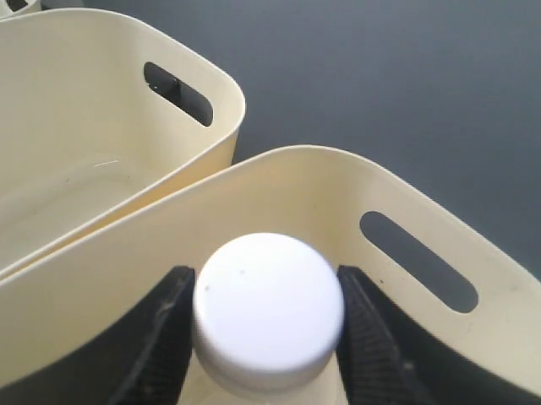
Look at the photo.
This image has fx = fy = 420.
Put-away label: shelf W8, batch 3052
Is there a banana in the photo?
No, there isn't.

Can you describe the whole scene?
Two cream-coloured bins with rounded corners and slot-shaped handle holes sit next to each other on a dark grey surface. In the foreground, two dark gripper fingers are on either side of something with a round white top. Part of another pale object is just visible in the top left corner.

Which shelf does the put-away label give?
The label gives shelf W8.

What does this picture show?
A round white object is held between dark gripper fingers above a cream-coloured bin, with another similar bin beside it.

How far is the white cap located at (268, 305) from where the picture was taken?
About 0.103 m.

